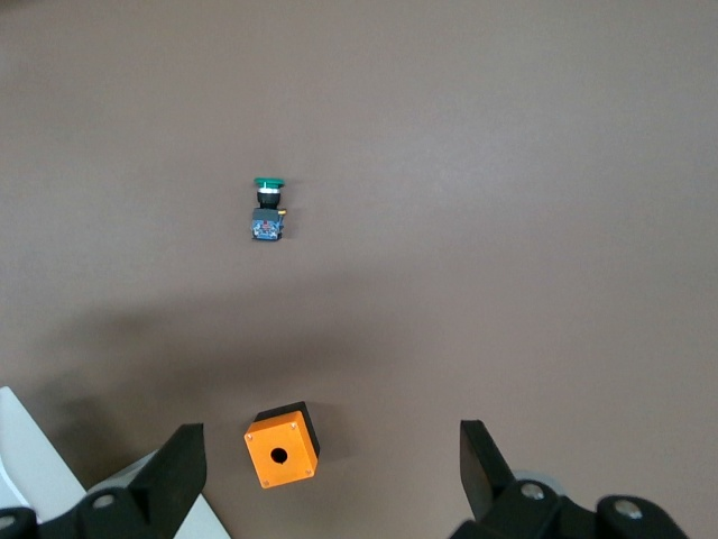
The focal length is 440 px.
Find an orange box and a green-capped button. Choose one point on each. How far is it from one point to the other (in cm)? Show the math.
Orange box: pixel (282, 446), depth ~ 55.5 cm
Green-capped button: pixel (267, 207), depth ~ 55.1 cm
Gap in the image plane ~ 30.6 cm
Depth gap = 55.5 - 55.1 = 0.4 cm
Distance = sqrt(gap in the image plane**2 + depth gap**2) = sqrt(30.6**2 + 0.4**2) = 30.6 cm
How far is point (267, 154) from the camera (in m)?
0.565
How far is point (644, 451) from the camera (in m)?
0.593
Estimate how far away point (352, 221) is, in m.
0.572
